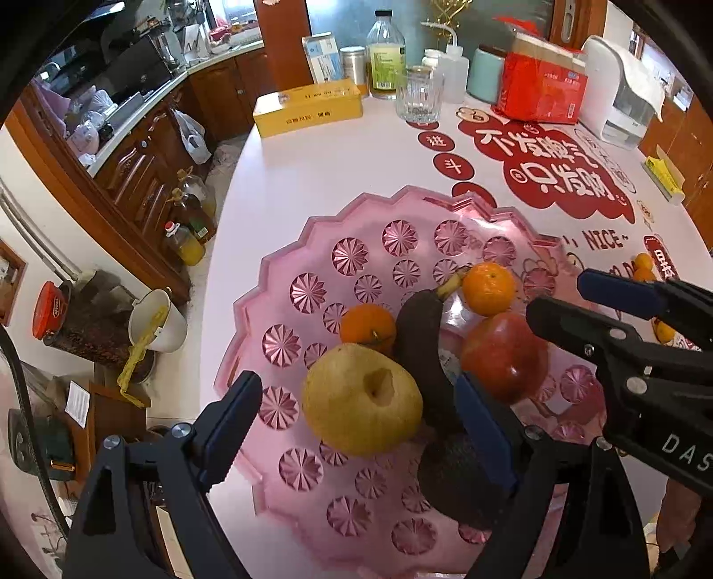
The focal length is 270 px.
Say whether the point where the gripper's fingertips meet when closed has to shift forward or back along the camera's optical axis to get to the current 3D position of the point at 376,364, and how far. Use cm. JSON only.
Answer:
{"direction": "forward", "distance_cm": 2.4}

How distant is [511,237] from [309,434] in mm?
211

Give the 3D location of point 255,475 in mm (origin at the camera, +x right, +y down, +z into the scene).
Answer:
(-57, 99, 126)

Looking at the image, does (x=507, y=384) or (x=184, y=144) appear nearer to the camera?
(x=507, y=384)

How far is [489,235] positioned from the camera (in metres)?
0.200

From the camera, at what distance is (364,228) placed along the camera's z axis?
0.207 m

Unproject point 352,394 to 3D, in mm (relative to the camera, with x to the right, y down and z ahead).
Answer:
(-1, 48, 136)

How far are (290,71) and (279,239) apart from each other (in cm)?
43.1

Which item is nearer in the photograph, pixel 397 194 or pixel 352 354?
pixel 352 354

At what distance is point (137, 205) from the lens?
85.3 centimetres

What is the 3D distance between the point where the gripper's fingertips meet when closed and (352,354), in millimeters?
23

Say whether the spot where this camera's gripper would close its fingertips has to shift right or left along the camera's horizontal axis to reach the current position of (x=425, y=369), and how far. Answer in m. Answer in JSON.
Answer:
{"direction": "right", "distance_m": 0.048}

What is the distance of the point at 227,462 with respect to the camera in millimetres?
74

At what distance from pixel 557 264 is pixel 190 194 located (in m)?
1.464

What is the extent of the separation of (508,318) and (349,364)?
0.105m

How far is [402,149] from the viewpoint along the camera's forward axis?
1.112 feet

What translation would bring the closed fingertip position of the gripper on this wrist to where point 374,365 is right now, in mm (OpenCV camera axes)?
(12, 2, 23)

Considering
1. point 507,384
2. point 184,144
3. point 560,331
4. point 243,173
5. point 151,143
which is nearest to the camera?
point 560,331

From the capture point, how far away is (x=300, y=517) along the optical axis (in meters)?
0.117

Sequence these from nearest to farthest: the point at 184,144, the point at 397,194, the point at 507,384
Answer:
the point at 507,384, the point at 397,194, the point at 184,144

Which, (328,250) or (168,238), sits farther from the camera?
(168,238)

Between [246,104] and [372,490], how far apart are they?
2155 millimetres

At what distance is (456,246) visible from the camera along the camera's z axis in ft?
0.695

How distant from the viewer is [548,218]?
0.888 feet

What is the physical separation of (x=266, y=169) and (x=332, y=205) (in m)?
0.138

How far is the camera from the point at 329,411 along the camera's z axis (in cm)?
13.4

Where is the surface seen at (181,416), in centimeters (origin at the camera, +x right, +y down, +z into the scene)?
(-70.8, 46.8, 88.7)
